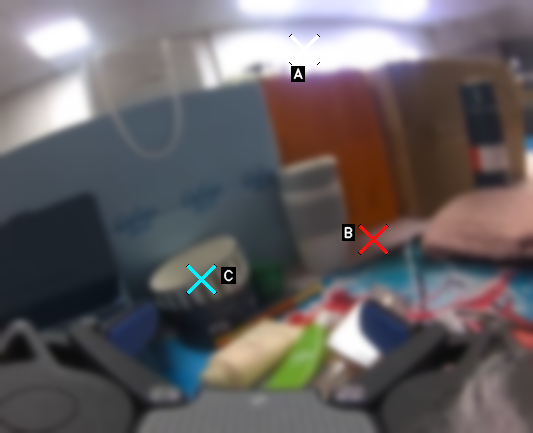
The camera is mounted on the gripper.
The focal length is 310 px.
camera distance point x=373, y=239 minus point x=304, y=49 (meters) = -3.483
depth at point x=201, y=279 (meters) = 0.288
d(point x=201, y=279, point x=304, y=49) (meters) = 4.441
